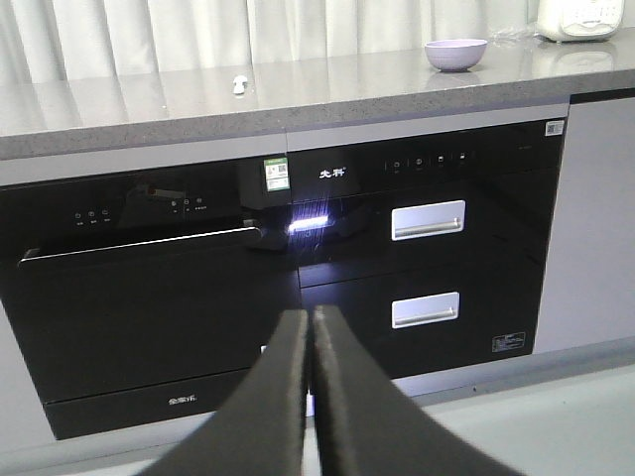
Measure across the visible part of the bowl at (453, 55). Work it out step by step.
Real size ≈ 11.3 cm
Opposite edges: (427, 55), (482, 55)
Size in pixels = 482 - 427 = 55 px
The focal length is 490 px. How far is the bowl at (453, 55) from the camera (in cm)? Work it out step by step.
Depth = focal length · real size / size in pixels = 490 · 11.3 / 55 = 100.7 cm
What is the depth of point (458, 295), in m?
1.148
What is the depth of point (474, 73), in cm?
103.2
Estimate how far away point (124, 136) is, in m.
0.865
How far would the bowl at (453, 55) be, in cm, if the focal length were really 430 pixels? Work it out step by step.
Depth = focal length · real size / size in pixels = 430 · 11.3 / 55 = 88.3 cm
